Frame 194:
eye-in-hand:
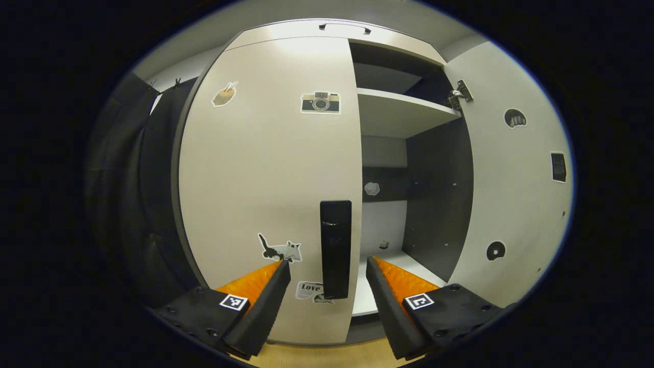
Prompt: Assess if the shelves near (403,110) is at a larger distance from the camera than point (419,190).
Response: no

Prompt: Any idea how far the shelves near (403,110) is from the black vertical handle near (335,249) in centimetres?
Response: 30

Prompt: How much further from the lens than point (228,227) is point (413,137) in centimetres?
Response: 26

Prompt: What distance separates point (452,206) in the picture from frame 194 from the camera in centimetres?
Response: 28

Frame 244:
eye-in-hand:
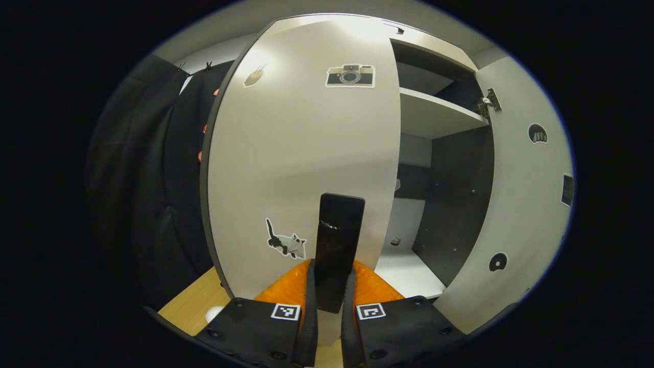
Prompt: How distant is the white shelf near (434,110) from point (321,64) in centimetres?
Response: 24

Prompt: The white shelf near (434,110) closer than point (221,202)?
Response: no

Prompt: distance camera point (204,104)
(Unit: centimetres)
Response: 57

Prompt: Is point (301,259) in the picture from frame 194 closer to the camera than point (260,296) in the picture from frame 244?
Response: no

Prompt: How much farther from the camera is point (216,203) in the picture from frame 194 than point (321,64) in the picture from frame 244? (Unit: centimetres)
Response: 3

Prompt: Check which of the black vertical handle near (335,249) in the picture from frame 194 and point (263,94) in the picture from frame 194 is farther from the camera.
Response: point (263,94) in the picture from frame 194

